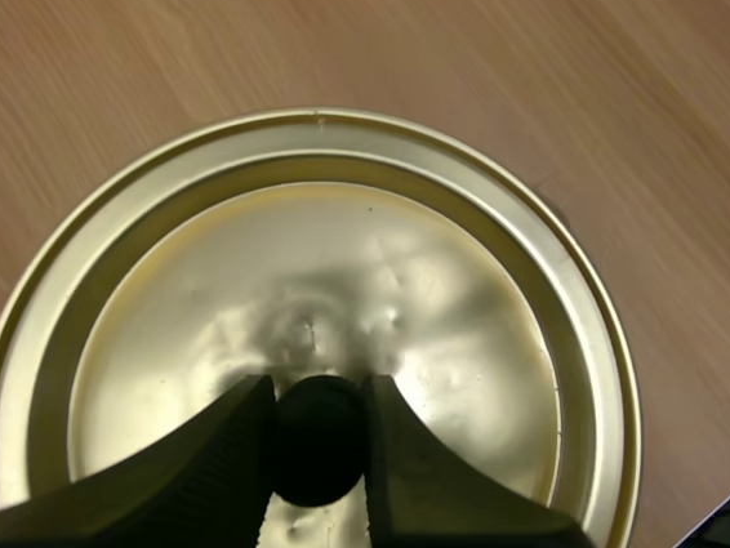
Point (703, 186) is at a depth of 28.4 centimeters.
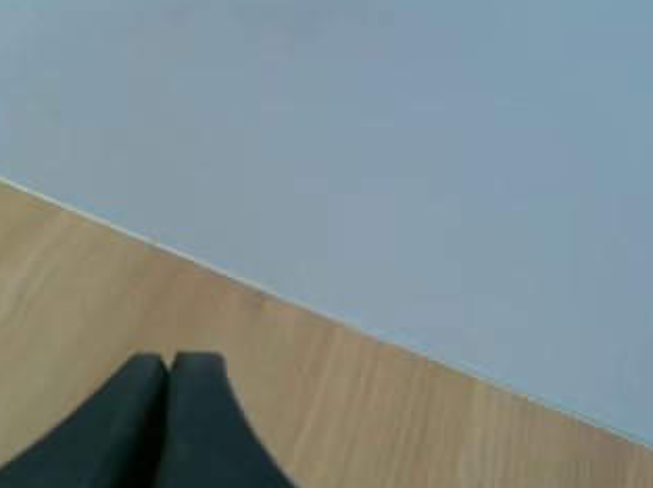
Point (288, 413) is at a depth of 41.7 centimeters.
